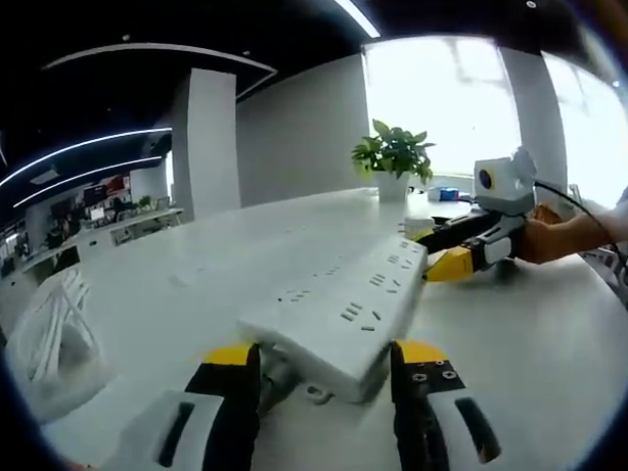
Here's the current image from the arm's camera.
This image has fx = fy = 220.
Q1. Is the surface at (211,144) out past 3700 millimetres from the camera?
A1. no

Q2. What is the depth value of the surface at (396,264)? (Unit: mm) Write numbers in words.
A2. one hundred seventy-seven millimetres

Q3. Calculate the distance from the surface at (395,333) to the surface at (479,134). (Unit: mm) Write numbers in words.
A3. two thousand four hundred thirty-one millimetres

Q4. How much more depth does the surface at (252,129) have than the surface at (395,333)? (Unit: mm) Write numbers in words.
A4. two thousand nine hundred ninety millimetres

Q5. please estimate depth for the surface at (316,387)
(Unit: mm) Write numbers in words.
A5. ninety-two millimetres

